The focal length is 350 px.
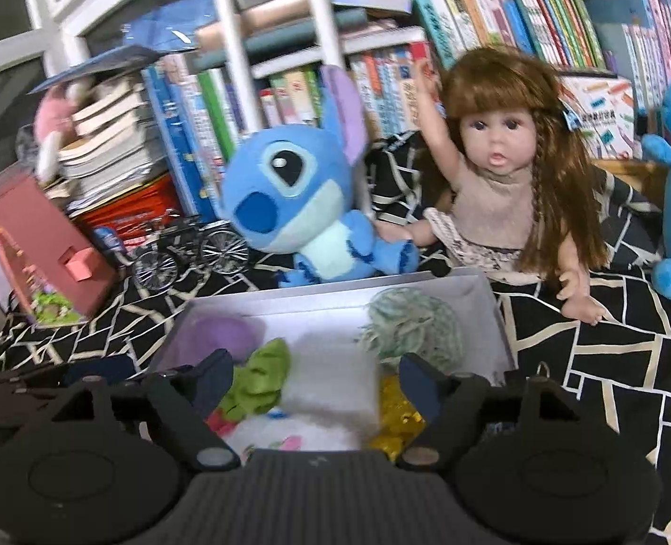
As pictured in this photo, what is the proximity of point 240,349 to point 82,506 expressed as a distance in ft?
0.902

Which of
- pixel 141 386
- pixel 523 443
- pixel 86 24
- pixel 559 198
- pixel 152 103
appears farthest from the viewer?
pixel 86 24

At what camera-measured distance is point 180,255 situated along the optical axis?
1.524 ft

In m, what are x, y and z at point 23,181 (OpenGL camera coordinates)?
(-0.494, 0.147, -0.382)

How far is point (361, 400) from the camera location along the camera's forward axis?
0.667 feet

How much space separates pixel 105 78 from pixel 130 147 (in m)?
0.152

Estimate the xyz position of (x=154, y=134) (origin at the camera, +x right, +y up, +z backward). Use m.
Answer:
(-0.241, 0.187, -0.403)

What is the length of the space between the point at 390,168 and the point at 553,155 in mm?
192

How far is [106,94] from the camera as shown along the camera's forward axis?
0.394 m

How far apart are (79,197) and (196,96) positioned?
0.901 ft

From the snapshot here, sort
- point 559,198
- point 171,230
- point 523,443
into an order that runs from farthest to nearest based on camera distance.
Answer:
point 171,230
point 559,198
point 523,443

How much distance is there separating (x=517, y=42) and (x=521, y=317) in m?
0.322

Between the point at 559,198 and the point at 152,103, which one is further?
the point at 152,103

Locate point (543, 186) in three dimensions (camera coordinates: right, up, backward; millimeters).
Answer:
(183, 75, -263)

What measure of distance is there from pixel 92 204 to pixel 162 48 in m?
0.299

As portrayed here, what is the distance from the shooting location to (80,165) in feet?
1.389

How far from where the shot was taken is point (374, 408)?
7.99 inches

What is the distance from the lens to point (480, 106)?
239 millimetres

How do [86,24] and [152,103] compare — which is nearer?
[152,103]

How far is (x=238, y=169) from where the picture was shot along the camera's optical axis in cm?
32.1

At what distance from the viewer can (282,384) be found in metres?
0.220

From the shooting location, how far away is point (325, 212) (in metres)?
0.326

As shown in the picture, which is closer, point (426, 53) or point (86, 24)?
point (426, 53)
